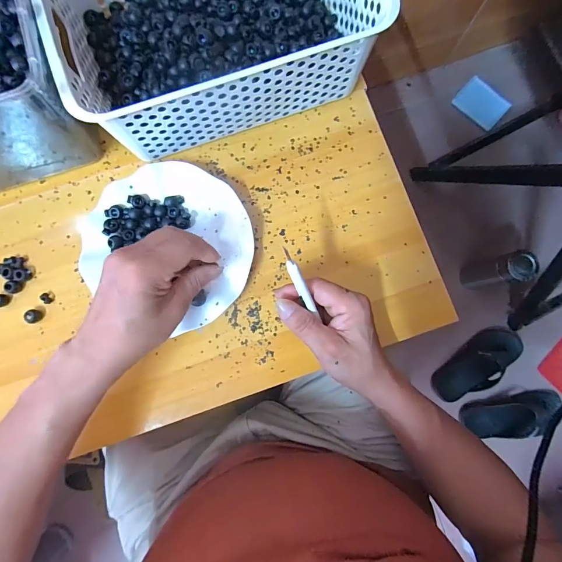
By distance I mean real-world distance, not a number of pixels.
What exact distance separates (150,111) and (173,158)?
99 millimetres

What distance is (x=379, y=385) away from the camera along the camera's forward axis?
309 mm

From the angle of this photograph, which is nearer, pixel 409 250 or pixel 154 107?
pixel 154 107

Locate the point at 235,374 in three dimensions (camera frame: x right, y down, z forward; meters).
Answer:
(-0.050, 0.103, 0.374)

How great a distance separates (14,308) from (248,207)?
0.287 m

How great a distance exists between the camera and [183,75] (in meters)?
0.345

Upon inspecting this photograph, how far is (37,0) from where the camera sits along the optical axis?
0.995 ft

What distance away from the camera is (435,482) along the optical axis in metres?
0.354

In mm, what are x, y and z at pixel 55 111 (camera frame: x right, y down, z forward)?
(-208, -157, 314)

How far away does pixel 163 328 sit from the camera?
28.0cm

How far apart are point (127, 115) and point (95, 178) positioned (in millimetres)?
129

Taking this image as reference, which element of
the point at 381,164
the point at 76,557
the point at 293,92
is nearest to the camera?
the point at 293,92

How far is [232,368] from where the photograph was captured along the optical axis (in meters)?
0.375

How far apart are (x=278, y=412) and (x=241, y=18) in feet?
1.560

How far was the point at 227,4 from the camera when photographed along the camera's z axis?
37.9 centimetres

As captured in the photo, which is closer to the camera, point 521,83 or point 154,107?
point 154,107

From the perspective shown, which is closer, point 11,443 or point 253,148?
point 11,443

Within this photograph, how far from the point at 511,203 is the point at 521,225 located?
66 mm

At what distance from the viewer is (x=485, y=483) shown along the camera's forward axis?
0.318 m

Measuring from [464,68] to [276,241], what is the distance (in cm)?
89.8

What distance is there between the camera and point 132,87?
35.5cm

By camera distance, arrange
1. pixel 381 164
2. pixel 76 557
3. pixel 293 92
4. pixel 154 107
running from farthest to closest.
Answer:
pixel 76 557
pixel 381 164
pixel 293 92
pixel 154 107

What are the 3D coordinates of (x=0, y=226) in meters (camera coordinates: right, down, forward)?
(-0.329, -0.064, 0.398)
